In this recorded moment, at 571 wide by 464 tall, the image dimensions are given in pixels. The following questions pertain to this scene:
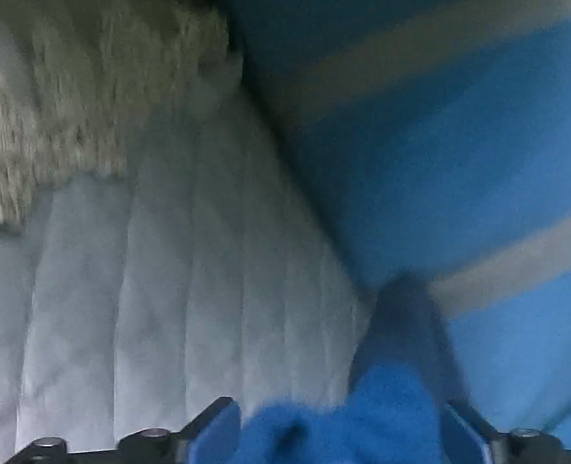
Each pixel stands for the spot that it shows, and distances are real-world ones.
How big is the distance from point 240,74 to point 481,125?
18.5 centimetres

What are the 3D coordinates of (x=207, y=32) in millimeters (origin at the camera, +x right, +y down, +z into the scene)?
(-58, -144, 324)

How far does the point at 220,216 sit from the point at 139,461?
0.727 feet

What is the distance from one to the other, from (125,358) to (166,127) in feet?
0.485

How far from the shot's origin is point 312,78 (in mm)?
353

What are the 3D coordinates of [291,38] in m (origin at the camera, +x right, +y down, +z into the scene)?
(0.001, -0.147, 0.344)

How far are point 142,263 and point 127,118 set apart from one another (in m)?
0.085

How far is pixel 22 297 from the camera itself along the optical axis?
0.538 feet

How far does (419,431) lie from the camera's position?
0.781 feet

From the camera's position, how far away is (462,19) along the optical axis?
1.064 ft

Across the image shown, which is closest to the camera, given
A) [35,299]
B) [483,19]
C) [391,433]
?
[35,299]

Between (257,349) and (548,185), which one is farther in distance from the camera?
(548,185)

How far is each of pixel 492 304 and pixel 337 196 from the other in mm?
155

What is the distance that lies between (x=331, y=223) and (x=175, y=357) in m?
0.207

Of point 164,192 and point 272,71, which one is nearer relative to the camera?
point 164,192

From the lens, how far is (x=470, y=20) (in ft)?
1.065

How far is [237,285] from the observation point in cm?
28.5

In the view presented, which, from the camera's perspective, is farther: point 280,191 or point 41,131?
point 280,191

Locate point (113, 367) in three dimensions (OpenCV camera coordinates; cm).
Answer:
(-7.3, 5.4, 18.7)

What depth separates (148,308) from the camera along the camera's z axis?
0.220 meters

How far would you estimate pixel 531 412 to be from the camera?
1.240 feet

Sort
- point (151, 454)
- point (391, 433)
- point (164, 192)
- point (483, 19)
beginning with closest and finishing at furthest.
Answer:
point (151, 454) < point (391, 433) < point (164, 192) < point (483, 19)

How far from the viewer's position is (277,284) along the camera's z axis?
32.2 centimetres
